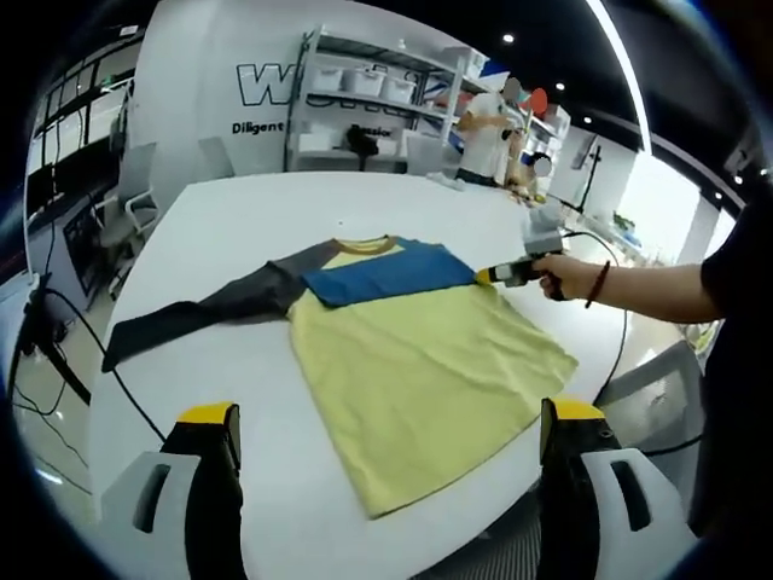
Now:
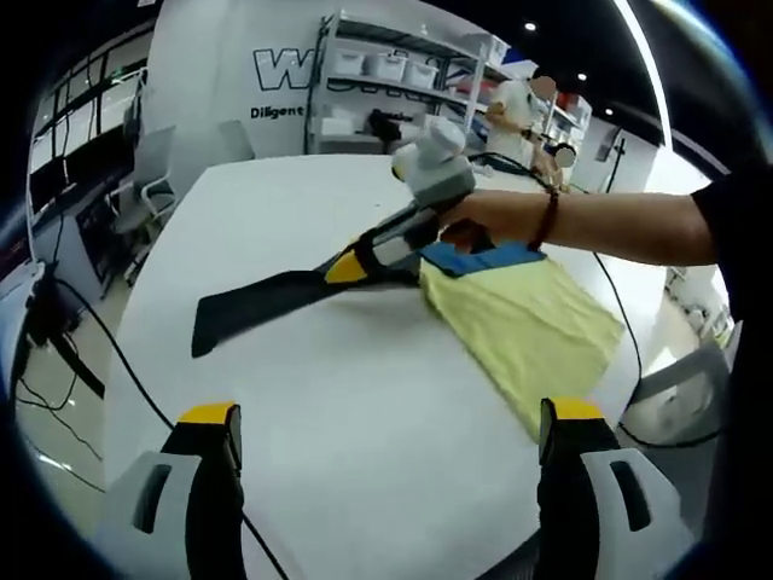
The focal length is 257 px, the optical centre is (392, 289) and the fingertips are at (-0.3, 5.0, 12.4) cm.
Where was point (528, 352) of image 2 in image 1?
[495, 355]
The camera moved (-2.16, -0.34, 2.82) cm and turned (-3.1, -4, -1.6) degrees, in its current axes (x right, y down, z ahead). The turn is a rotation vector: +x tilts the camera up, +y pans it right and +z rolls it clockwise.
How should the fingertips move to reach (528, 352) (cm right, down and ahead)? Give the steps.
Same point in image 1: (495, 355)
Lens distortion: too large to triangulate
Depth by eye ≈ 27.6 cm
Right of the camera ≈ 16.6 cm
Down from the camera ≈ 7.7 cm
Offset = (right, down, depth) - fingertips = (16.6, 7.7, 27.6) - (-0.3, 5.0, 12.4) = (16.9, 2.7, 15.2) cm
Would the fingertips close on that exact spot? no
